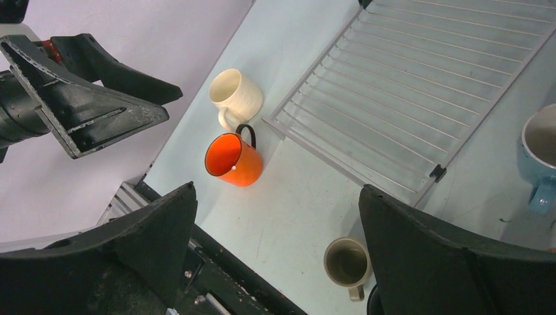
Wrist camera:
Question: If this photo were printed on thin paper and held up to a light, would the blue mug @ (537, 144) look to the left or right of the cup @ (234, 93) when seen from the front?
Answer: right

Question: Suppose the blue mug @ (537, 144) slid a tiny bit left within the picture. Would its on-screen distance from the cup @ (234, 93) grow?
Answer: no

